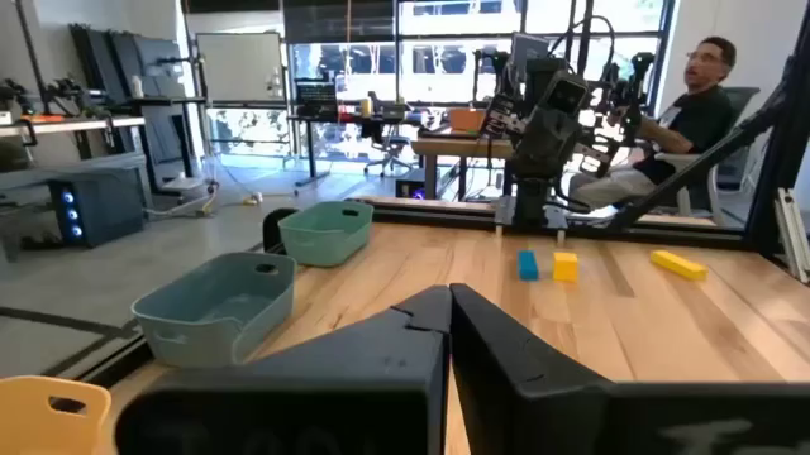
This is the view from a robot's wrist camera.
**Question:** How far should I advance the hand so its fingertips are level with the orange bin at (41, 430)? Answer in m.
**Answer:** About 0.118 m

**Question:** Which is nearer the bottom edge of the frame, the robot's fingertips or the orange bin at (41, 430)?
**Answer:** The orange bin at (41, 430)

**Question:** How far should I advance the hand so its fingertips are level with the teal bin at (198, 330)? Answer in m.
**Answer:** About 0.196 m

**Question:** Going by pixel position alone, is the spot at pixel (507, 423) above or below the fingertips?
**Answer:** Below

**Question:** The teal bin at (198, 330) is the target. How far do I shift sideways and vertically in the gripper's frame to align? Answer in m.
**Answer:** 0.188 m to the left; 0.139 m down

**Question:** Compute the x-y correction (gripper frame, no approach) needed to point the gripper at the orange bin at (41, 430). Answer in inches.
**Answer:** 10.3 in to the left; 6.6 in down

